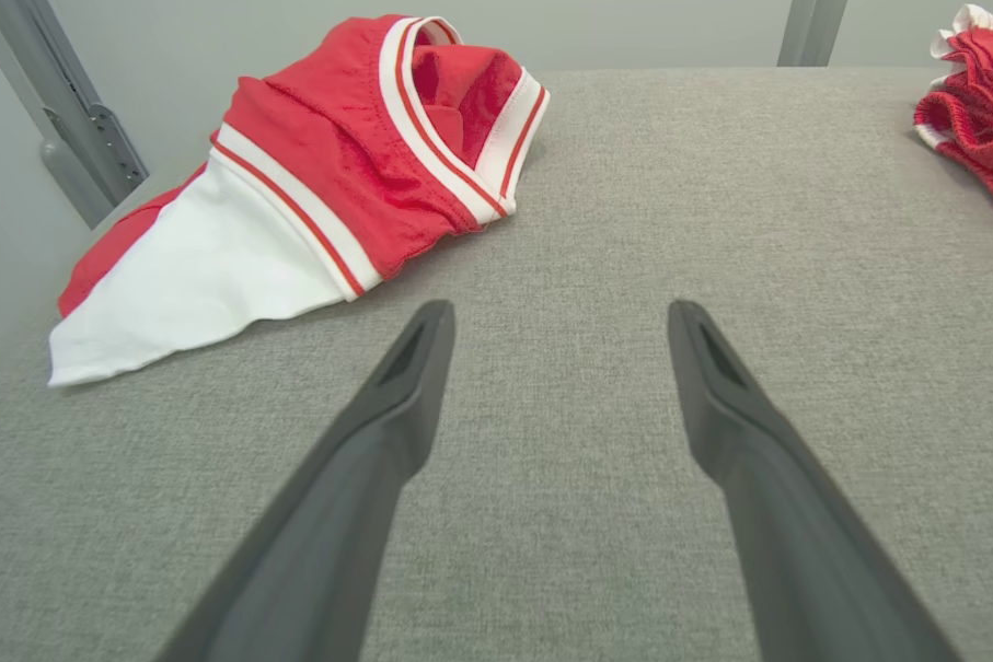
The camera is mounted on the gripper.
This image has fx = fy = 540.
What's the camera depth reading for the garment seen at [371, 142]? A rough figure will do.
241 mm.
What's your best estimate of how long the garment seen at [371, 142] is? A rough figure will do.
240 mm.
